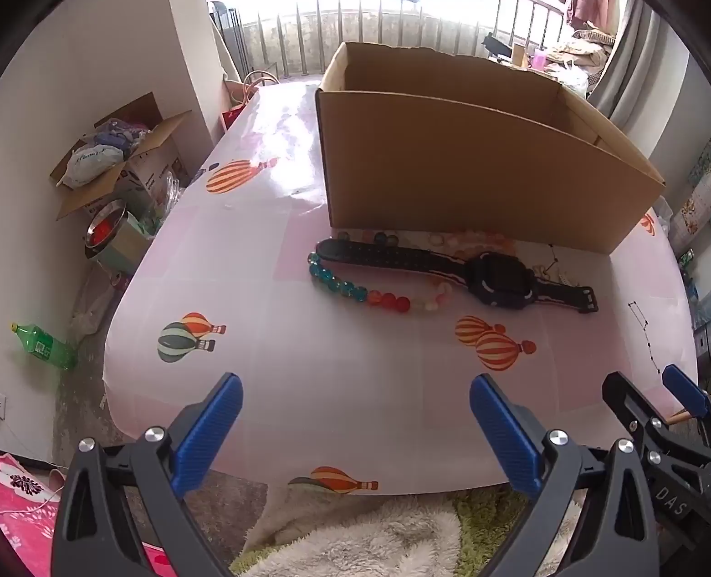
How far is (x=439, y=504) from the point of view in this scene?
5.34 inches

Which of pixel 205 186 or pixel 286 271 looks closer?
pixel 286 271

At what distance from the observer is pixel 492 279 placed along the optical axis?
17.3 centimetres

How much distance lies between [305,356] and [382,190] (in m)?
0.118

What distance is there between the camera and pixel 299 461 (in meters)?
0.131

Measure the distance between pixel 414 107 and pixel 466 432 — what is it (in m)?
0.182

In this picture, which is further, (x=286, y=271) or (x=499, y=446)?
(x=286, y=271)

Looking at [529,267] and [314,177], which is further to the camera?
[314,177]

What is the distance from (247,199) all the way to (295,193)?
0.047 metres

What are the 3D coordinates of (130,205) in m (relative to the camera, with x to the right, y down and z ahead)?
(-0.796, -0.308, 0.731)

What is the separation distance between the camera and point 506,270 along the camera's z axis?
6.99 inches

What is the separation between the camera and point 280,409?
0.480ft

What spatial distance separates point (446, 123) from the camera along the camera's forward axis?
5.15 inches

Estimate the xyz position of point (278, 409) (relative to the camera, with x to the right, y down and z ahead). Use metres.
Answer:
(-0.044, 0.069, 0.146)

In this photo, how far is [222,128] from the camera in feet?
3.051

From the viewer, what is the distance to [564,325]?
0.169m

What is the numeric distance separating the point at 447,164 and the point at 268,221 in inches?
5.86
